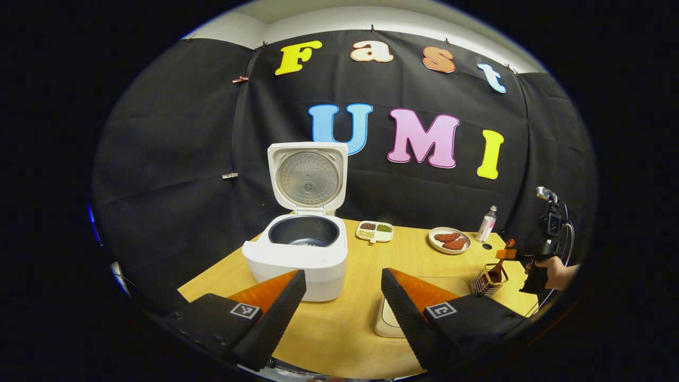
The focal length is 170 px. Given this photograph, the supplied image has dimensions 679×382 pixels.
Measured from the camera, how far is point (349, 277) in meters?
0.451

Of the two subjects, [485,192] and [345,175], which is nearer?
[345,175]

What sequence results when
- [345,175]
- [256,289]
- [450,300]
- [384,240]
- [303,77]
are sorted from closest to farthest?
[450,300] → [256,289] → [345,175] → [384,240] → [303,77]

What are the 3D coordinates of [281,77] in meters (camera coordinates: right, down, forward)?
(-0.353, -0.796, 0.732)

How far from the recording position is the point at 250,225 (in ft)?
3.211

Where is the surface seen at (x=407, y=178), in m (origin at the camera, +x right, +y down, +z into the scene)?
(0.322, -0.090, 0.780)

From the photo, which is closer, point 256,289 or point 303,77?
point 256,289

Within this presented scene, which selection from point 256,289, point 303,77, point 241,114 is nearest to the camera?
point 256,289

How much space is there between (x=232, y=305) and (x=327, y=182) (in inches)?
18.81

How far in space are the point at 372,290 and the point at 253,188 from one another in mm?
896

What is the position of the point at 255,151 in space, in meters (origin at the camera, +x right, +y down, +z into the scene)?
(-0.501, -0.289, 0.879)

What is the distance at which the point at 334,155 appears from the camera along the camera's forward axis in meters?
0.470

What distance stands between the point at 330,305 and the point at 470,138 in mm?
972

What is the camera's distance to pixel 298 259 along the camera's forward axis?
0.293 m

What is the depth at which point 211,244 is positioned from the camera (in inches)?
29.17

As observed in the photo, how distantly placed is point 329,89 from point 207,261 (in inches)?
50.91

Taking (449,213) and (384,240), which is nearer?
(384,240)

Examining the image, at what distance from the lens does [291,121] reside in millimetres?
817

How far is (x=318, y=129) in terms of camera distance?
803 mm

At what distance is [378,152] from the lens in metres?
0.778

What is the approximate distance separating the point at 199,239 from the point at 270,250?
754 millimetres

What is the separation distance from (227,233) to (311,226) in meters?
0.692

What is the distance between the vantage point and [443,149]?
2.257 ft
